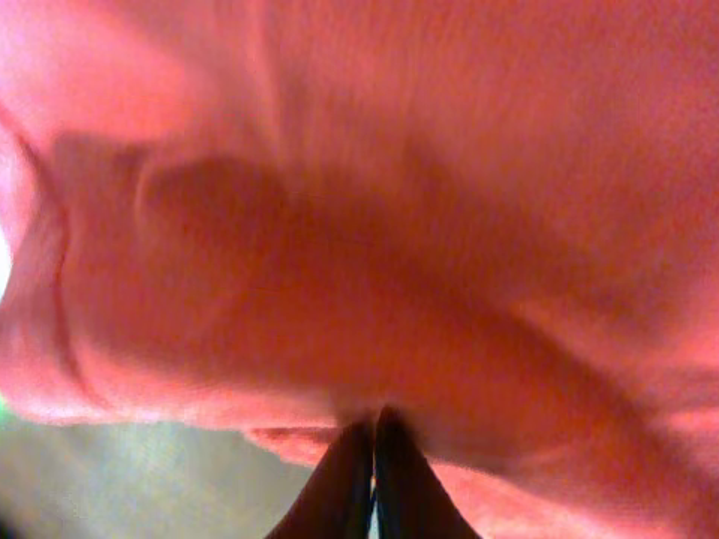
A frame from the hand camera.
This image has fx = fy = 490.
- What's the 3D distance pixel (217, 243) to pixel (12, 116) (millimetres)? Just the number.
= 54
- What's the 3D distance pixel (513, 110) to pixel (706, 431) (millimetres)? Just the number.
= 58
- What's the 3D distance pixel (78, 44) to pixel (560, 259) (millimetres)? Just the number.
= 92
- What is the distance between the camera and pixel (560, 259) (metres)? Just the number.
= 0.071
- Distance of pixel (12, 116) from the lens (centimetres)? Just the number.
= 10.2
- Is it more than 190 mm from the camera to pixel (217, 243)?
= no
